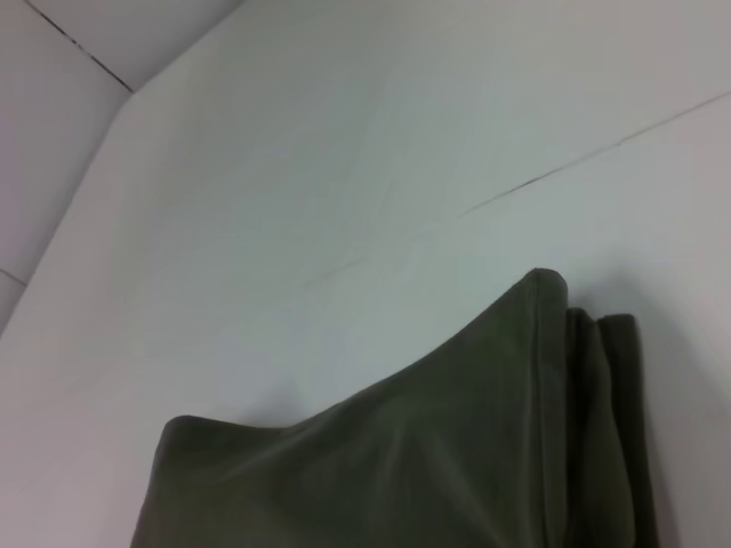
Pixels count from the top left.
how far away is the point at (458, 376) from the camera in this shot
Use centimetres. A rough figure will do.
29 centimetres
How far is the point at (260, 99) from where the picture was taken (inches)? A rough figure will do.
28 inches
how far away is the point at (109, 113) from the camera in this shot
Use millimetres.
1095 millimetres
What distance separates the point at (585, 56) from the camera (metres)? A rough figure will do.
0.38 metres
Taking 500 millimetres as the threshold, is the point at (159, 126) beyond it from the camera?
Yes
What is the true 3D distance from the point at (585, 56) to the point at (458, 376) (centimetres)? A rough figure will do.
20 centimetres
